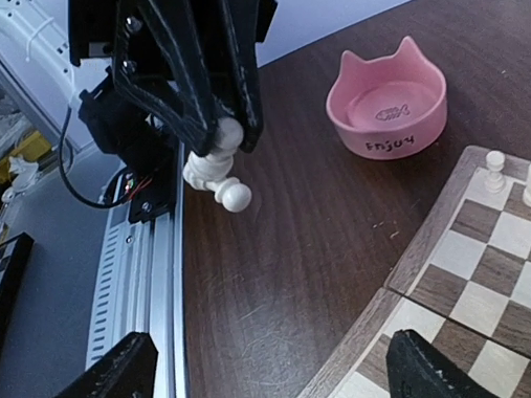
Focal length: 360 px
Q: Relative to the gripper, is the pale pawn at pixel (494, 182) on the left?
(a) No (b) Yes
A: a
Q: Relative to the gripper, where exactly is the pink cat-eared bowl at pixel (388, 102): left/right, above/below, ahead/behind?
(a) right 13 cm, up 0 cm, forward 31 cm (b) left 13 cm, up 0 cm, forward 31 cm
A: a
Q: The pale pawn at pixel (494, 182): still ahead of the fingertips after they advance 20 cm in the direction they face?
(a) Yes (b) No
A: b
